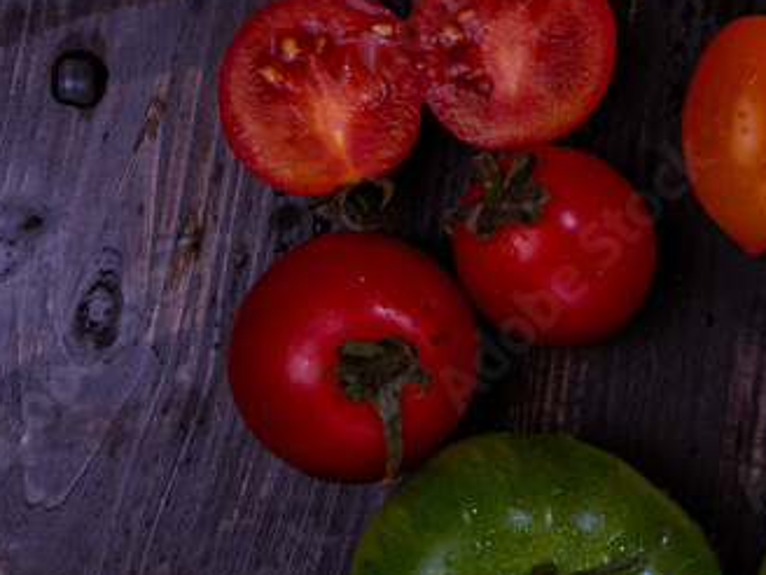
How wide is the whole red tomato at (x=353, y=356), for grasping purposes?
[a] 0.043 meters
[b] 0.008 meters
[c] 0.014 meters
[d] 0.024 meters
[a]
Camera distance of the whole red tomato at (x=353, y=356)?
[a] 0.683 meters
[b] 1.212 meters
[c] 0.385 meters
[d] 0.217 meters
[c]
